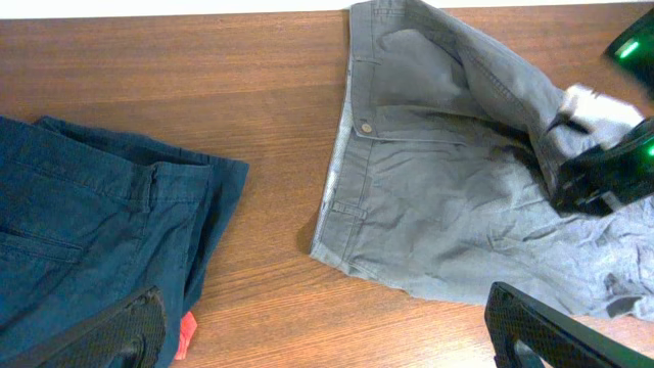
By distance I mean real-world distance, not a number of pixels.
Let me check the distance from the spot at pixel <398, 320> to the spot at pixel <466, 245>. Reply in plain English.
Answer: The actual distance between the spot at pixel <398, 320> and the spot at pixel <466, 245> is close to 128 millimetres.
Where along the depth axis is the spot at pixel <341, 172>, counting from the camera? Reply in plain English.
Answer: The camera sees the spot at pixel <341, 172> at a depth of 445 millimetres.
Roughly how far is the spot at pixel <62, 351> from the spot at pixel <341, 172> in the actual scene? Reply in plain English.
Answer: The 3D distance between the spot at pixel <62, 351> and the spot at pixel <341, 172> comes to 393 millimetres.
Depth of the spot at pixel <43, 91> from the viewer? Reply in plain English.
Answer: Along the camera's viewing axis, the spot at pixel <43, 91> is 417 millimetres out.
Depth of the spot at pixel <466, 245> minus depth of the spot at pixel <132, 219>? Reply in plain English.
Answer: The camera's distance to the spot at pixel <466, 245> is greater than its distance to the spot at pixel <132, 219> by 115 millimetres.
